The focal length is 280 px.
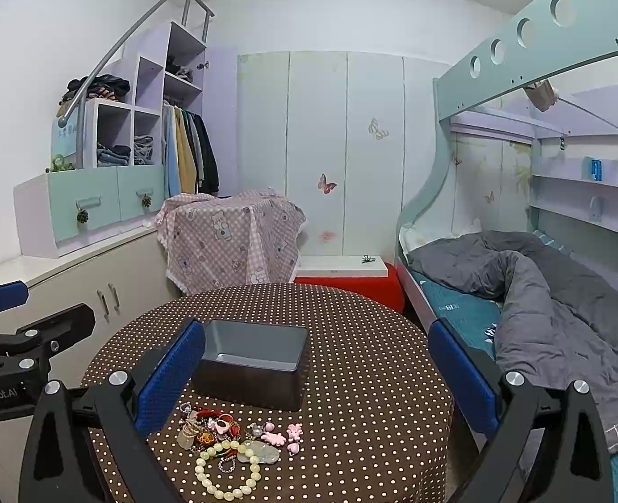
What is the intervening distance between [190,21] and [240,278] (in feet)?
6.151

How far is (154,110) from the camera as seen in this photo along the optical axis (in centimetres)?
110.5

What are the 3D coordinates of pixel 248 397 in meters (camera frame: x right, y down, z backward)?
(-0.071, 0.170, -0.285)

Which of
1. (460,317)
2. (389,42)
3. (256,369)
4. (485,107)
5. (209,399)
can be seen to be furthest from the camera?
(389,42)

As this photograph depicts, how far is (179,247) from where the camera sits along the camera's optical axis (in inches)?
46.52

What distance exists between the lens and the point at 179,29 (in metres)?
1.086

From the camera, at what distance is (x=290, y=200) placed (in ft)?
5.904

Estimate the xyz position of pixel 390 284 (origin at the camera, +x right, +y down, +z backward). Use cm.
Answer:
(46.9, 18.8, -153.1)

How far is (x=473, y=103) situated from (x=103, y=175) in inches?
65.74

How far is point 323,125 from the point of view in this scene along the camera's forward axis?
5.413ft

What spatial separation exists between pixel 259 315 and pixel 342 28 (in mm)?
1917

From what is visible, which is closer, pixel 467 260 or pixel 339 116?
pixel 467 260

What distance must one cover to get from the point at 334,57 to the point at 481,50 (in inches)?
39.41

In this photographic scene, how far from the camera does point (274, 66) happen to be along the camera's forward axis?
1550mm

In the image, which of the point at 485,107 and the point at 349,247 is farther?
the point at 349,247

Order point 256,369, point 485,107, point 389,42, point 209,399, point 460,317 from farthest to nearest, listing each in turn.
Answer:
1. point 389,42
2. point 485,107
3. point 460,317
4. point 209,399
5. point 256,369

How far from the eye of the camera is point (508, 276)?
2.872ft

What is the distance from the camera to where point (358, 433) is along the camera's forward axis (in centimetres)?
24.8

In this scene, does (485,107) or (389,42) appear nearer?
(485,107)

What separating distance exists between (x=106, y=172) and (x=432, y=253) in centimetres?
162.7

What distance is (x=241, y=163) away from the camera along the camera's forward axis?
1748 millimetres

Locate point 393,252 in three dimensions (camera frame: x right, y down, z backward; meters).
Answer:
(0.578, 0.008, -1.833)

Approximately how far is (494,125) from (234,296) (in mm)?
1964
